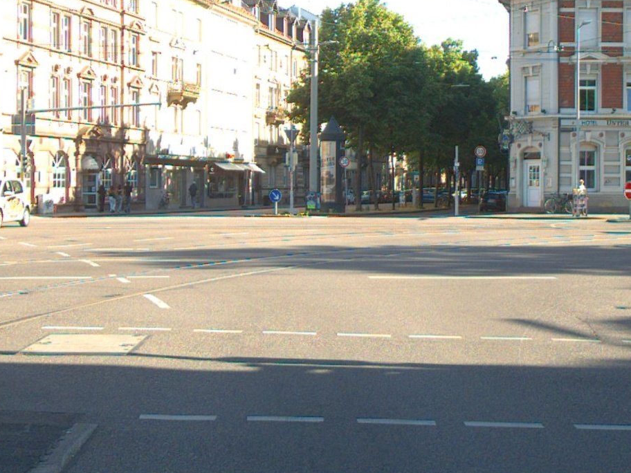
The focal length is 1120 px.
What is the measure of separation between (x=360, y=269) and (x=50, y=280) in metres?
5.03

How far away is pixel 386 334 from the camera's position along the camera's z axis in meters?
10.8

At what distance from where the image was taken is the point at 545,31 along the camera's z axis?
57765mm

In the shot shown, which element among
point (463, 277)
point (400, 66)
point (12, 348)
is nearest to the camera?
point (12, 348)

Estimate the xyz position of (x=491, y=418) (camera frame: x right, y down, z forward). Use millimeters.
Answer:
(1133, 1118, 7253)

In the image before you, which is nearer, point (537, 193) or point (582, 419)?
point (582, 419)

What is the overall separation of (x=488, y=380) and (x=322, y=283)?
711 centimetres

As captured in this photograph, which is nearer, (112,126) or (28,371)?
(28,371)

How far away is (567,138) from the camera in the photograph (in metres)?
57.6

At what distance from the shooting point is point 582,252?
73.2ft

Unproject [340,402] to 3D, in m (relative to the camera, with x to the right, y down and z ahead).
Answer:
(0.17, 1.07, 7.59)

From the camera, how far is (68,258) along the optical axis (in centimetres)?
2004

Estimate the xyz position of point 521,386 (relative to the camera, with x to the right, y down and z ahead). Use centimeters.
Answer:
(152, 105, 832)

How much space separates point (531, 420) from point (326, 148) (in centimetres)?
5816

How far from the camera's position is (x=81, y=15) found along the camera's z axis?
67.1 m

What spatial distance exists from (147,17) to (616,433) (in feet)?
237

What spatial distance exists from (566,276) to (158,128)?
208ft

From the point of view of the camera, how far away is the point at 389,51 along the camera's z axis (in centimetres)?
6812

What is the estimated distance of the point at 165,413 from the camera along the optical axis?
23.7 feet

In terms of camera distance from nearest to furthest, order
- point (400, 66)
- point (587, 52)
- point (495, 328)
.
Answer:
point (495, 328) → point (587, 52) → point (400, 66)

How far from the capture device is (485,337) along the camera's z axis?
35.6 ft

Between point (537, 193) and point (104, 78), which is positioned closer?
point (537, 193)

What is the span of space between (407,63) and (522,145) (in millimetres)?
12498
